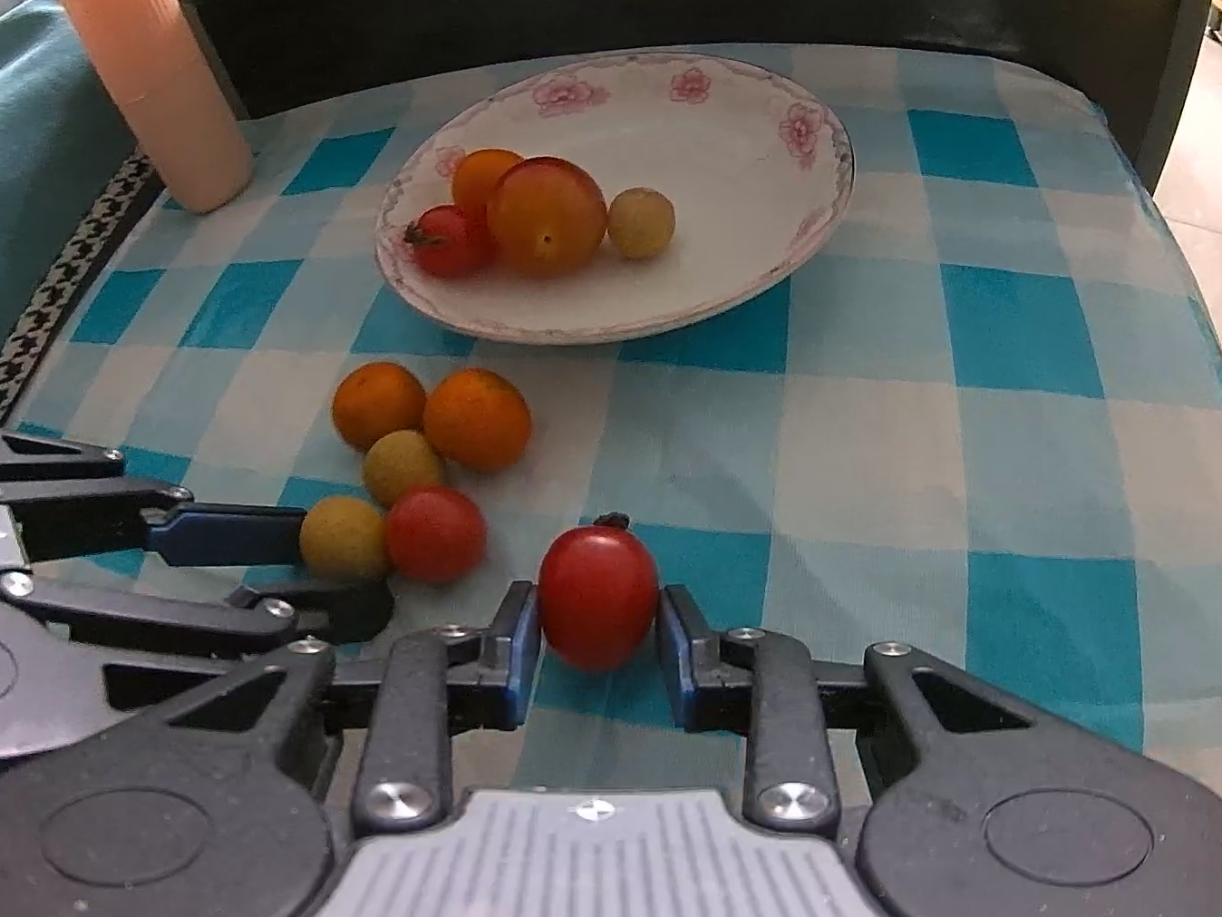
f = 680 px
Operator: From the camera's view, does putting your hand on the left side of the red cherry tomato at (451, 246) and pushing move the red cherry tomato at (451, 246) toward the pink cylinder at (119, 0)?
A. yes
B. no
Robot: B
Operator: If a box is put right beside the tan fruit at (401, 463) on its right-hand side in the picture, is it horizontally closer to the pink cylinder at (119, 0) than the tan fruit at (401, 463) is?
A. yes
B. no
Robot: B
Operator: If the gripper ignored the item closer to the image's bottom edge, which of the pink cylinder at (119, 0) or the red cherry tomato at (451, 246) would it pick?
A. the red cherry tomato
B. the pink cylinder
Robot: B
